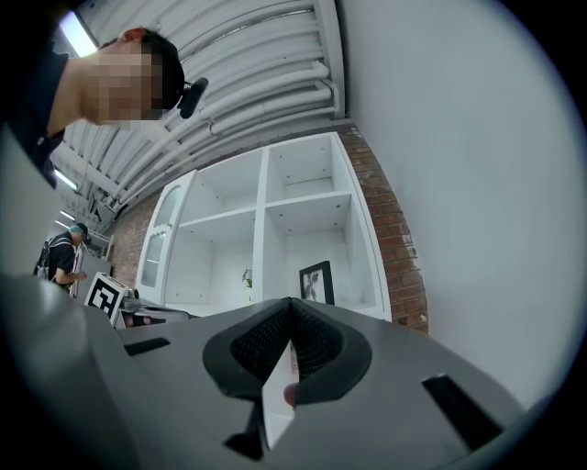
**From where this photo was taken, how far away is the surface at x=282, y=198?**
64.2 centimetres

**What's the z-distance of the surface at x=199, y=144 from the camera?**
103.8 centimetres

**quick q: the surface at x=309, y=294 farther from cam than the surface at x=292, y=240?**
no

**What's the distance from my viewpoint to the surface at x=172, y=284?**
43.2 centimetres

**Now determine: the surface at x=216, y=240 or the surface at x=243, y=135, which is farther from the camera?**
the surface at x=243, y=135

**I want to know how far the surface at x=216, y=240 is from the surface at x=172, y=284.**
28.8 centimetres

